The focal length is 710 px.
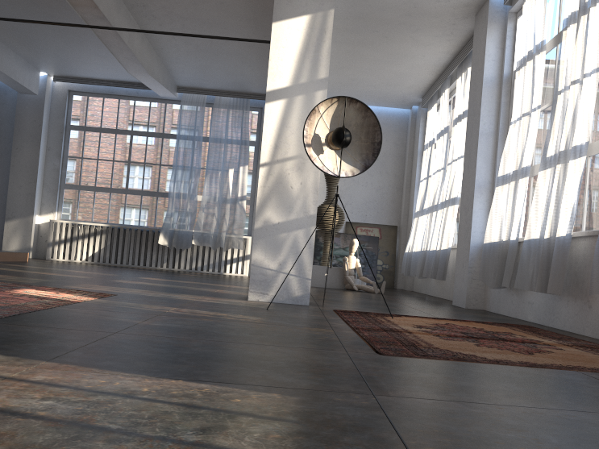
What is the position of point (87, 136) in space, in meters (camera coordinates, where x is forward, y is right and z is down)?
(15.79, -4.65, -1.93)

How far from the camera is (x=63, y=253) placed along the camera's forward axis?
50.4 feet

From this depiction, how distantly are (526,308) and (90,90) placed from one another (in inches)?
458

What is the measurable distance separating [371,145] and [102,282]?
341 cm

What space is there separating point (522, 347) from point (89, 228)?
12.6 meters

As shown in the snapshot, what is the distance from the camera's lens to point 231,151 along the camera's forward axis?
1561cm

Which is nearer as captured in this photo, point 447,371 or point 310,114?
point 447,371

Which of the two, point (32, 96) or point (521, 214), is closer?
point (521, 214)

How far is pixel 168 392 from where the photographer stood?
207cm

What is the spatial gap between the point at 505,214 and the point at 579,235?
2.02 m

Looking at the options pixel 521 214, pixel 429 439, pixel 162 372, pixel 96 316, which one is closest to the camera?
pixel 429 439

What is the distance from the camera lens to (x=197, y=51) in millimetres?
12733

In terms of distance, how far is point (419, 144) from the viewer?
14941 mm

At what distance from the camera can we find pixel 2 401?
1789mm

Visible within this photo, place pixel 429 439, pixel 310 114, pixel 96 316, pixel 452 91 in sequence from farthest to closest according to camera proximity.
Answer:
1. pixel 452 91
2. pixel 310 114
3. pixel 96 316
4. pixel 429 439

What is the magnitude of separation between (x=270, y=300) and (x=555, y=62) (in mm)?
3858

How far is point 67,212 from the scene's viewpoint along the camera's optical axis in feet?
51.5

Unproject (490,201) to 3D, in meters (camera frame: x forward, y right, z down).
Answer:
(8.98, 2.41, -0.28)

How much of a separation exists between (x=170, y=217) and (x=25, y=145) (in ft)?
11.4

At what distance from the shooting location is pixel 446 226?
10.9 m

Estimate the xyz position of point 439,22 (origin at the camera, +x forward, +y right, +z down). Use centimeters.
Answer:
(1018, 199, -287)

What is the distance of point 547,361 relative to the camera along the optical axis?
3.64 m

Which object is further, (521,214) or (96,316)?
(521,214)
